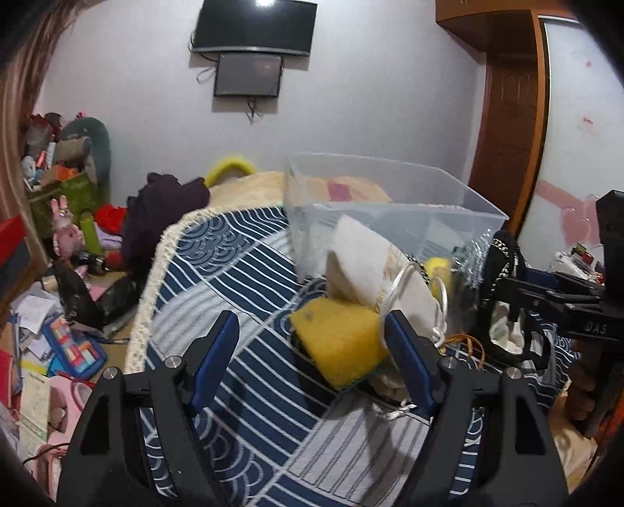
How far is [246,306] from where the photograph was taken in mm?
183

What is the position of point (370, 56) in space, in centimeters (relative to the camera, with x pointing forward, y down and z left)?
(124.9, -140.1, -41.5)

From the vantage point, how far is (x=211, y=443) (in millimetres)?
97

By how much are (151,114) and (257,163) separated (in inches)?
32.60

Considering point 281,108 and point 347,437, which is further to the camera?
point 281,108

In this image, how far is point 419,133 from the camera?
5.494ft

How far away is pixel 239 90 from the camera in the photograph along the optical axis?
3.742ft

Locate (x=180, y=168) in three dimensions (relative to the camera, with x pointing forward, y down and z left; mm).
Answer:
(1341, -553, 872)

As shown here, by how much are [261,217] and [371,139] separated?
1.62 meters

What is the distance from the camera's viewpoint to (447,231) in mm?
208

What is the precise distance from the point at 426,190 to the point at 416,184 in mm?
26

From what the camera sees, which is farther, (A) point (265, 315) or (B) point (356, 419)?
(A) point (265, 315)

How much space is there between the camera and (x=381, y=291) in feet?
0.40

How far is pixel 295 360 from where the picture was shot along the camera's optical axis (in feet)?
0.50

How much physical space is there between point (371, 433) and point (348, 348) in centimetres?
6.9

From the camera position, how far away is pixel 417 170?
0.34m

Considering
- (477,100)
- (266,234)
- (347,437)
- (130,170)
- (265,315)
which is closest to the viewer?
(347,437)

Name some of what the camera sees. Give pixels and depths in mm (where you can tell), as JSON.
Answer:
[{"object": "white drawstring pouch", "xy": [374, 268], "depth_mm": 131}, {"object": "clear plastic bin", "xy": [390, 210]}, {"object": "black bag", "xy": [491, 280], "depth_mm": 151}, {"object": "yellow sponge", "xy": [339, 339], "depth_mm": 112}, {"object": "wooden door", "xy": [507, 116]}]
